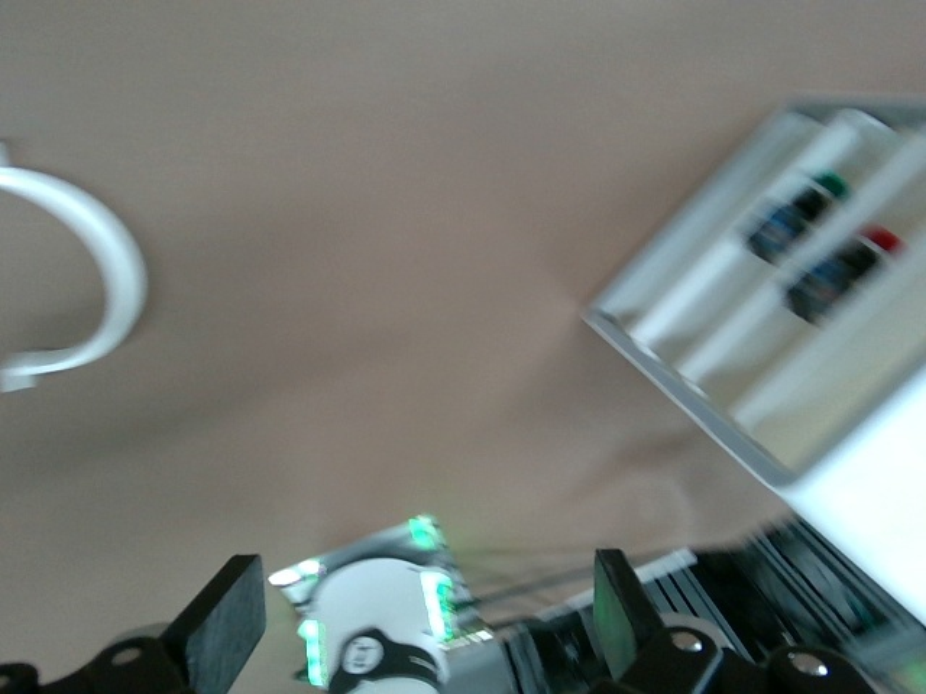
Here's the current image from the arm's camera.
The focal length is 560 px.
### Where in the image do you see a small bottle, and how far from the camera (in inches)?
(847, 266), 16.1 inches

